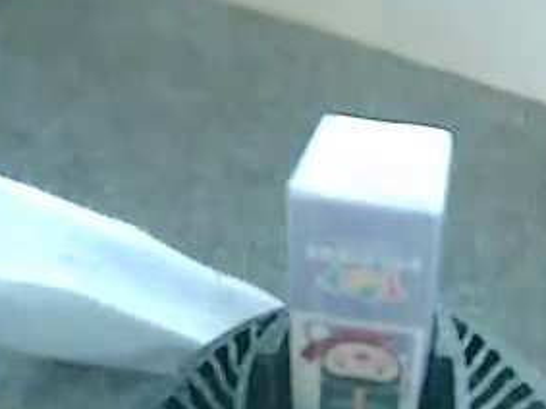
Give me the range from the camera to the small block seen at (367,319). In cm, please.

~11 cm

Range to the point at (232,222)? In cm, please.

~42 cm

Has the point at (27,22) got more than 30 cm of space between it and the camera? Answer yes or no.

Yes

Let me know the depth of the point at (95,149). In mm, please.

~489 mm

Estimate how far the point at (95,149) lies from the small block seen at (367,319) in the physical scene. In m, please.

~0.40 m

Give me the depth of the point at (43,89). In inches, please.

~22 in

